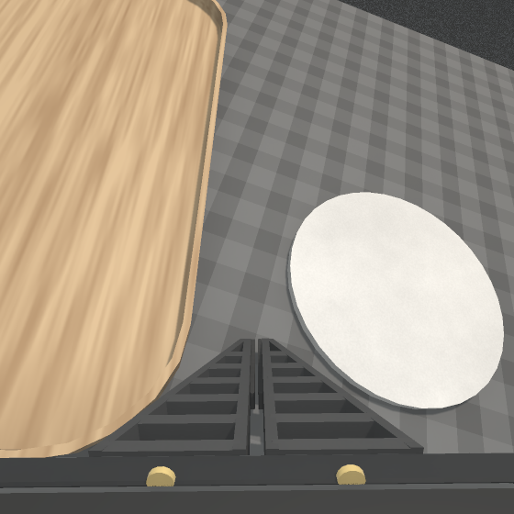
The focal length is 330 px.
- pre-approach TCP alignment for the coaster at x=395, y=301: 0.060 m to the right / 0.006 m up
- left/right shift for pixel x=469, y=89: 0.165 m to the right
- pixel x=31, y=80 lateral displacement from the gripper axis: 0.108 m to the left
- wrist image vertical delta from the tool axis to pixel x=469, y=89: 0.115 m up
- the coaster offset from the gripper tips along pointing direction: 0.026 m
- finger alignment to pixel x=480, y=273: 0.110 m to the right / 0.011 m up
